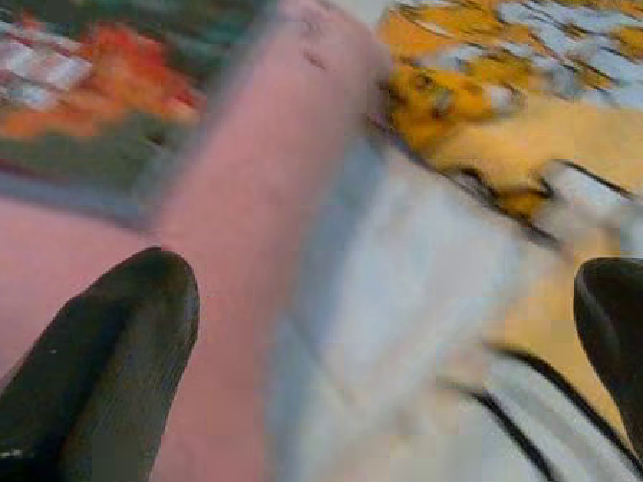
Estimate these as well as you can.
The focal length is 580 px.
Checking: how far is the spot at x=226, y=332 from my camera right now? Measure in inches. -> 8.8
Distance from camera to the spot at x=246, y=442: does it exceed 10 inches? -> No
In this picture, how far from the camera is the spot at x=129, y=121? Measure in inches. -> 9.7
